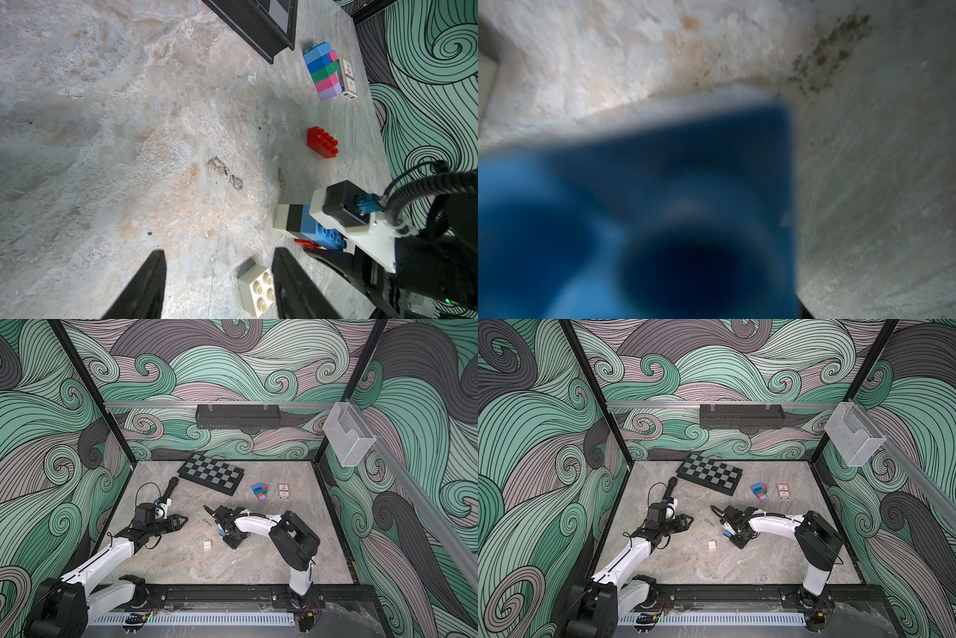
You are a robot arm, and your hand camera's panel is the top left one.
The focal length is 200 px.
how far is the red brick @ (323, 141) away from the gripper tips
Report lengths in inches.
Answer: My estimate: 12.3 inches.
